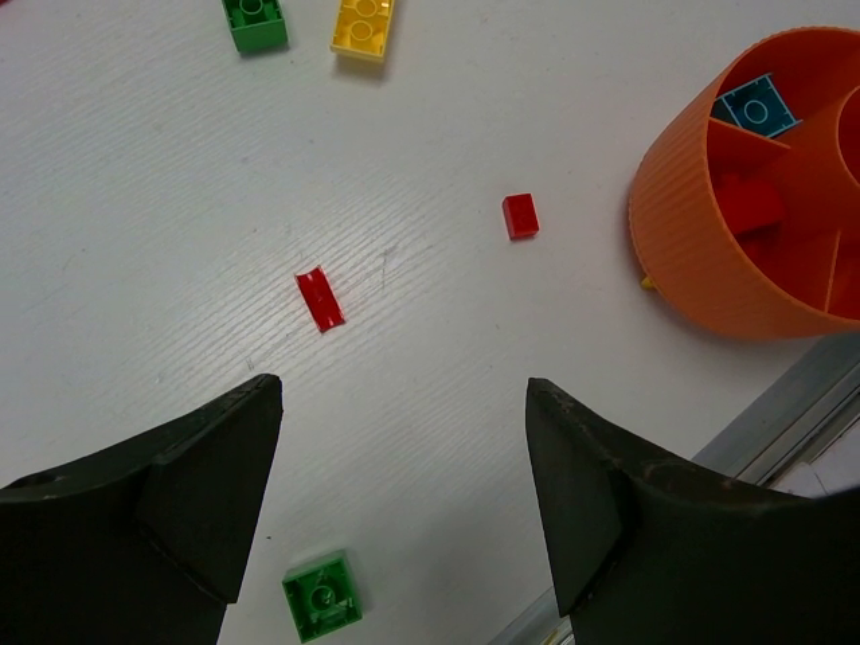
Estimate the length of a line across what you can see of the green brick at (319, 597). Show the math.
Real size ≈ 3.3 cm
Opposite edges: (290, 607), (354, 586)
Size in the image = √((354 - 290)² + (607 - 586)²) = 67 px
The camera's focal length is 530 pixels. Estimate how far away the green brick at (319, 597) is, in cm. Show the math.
Depth = focal length × real size / size in the image = 530 × 3.3 / 67 = 26.1 cm
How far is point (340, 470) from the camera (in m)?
0.291
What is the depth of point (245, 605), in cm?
27.6
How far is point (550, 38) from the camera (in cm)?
34.6
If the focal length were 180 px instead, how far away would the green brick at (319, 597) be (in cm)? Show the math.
Depth = focal length × real size / size in the image = 180 × 3.3 / 67 = 8.9 cm
